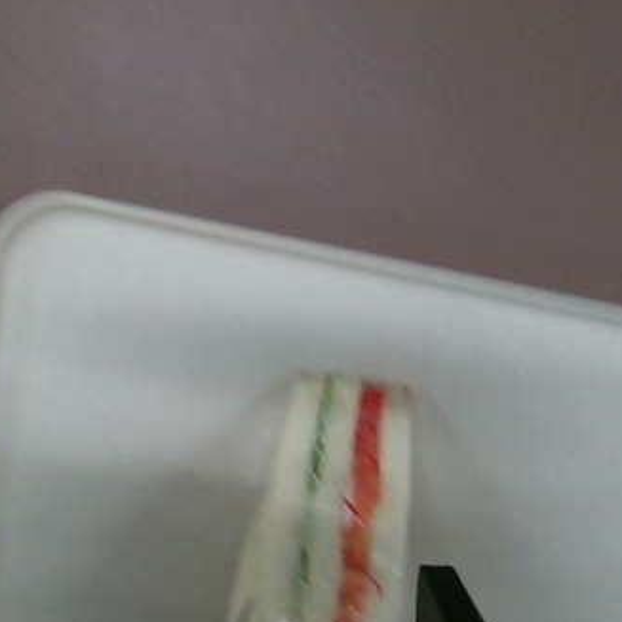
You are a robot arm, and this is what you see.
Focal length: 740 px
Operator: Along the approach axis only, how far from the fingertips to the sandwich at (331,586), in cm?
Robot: Still 10.2 centimeters.
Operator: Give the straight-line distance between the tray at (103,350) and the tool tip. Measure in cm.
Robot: Close to 16.6 centimeters.
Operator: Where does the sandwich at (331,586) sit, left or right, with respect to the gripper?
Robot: For the sandwich at (331,586), it's right.
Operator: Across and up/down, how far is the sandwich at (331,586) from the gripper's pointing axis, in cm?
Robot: Go 3.9 centimeters to the right and 5.8 centimeters down.
